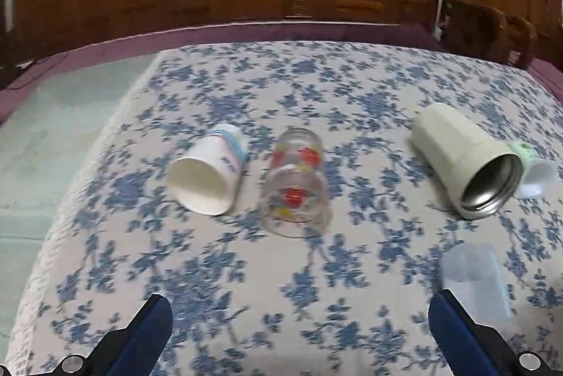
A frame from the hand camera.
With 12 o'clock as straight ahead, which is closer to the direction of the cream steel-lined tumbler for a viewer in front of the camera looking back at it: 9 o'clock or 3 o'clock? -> 9 o'clock.
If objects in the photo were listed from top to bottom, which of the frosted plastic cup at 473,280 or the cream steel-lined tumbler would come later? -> The frosted plastic cup.
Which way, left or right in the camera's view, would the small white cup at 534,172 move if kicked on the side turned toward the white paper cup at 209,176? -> Right.
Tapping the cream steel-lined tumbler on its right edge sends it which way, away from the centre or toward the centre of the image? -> Toward the centre.
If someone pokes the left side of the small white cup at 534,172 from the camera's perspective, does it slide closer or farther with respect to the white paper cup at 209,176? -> Farther.
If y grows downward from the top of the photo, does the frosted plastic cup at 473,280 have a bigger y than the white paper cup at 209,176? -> Yes.
